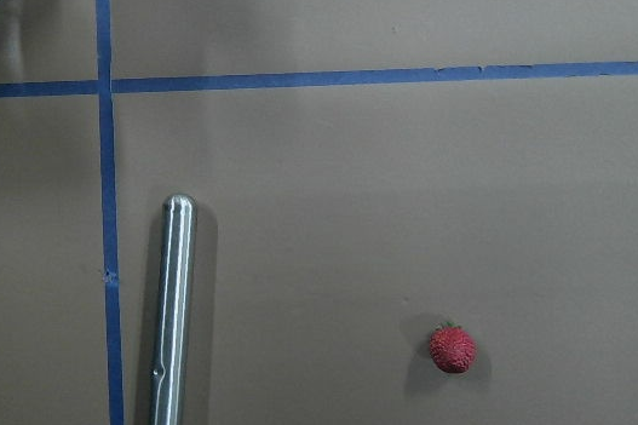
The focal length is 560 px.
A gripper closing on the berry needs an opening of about 31 mm.
